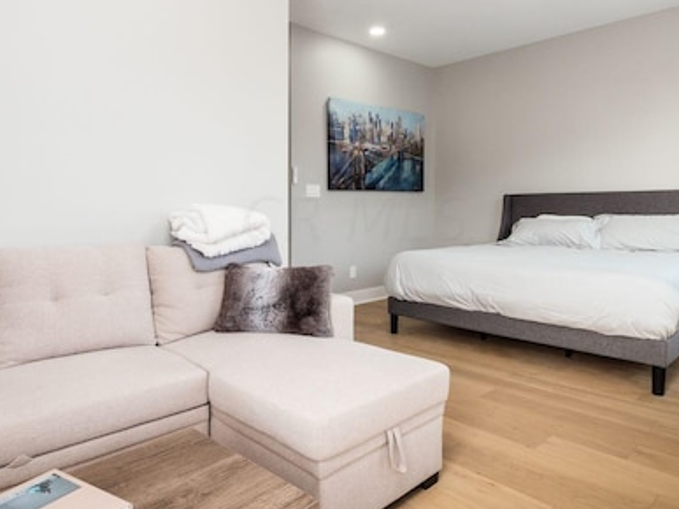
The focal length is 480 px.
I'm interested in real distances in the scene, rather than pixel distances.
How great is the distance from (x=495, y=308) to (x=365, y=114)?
2.56m

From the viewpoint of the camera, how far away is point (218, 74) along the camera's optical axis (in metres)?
2.58

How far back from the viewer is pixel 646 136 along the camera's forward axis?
162 inches

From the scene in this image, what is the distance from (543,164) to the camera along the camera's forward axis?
4.84m

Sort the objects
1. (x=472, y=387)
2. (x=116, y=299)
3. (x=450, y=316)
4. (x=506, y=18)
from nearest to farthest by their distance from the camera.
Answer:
(x=116, y=299)
(x=472, y=387)
(x=450, y=316)
(x=506, y=18)

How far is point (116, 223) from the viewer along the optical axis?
7.65ft

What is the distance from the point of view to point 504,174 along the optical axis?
16.9 feet

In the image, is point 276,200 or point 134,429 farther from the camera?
point 276,200

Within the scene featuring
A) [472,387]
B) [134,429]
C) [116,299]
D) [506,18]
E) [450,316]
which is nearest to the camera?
[134,429]

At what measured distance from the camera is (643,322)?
2.54m

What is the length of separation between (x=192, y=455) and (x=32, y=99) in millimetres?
1692

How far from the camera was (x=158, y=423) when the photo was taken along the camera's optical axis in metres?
1.66

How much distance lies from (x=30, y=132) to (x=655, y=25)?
473cm

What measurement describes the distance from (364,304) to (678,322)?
298 centimetres

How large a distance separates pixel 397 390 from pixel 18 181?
1765 mm

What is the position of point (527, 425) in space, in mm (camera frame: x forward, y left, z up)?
(2289, -879, -786)

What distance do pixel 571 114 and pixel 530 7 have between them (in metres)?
1.17

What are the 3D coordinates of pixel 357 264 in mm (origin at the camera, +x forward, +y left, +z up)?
(5035, -192, -80)

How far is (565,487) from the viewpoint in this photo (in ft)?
5.87

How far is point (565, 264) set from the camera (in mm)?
3152

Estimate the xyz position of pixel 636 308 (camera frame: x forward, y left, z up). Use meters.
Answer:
(2.57, -1.59, -0.28)

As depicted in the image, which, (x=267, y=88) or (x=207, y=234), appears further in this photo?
(x=267, y=88)

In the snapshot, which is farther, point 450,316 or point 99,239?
point 450,316
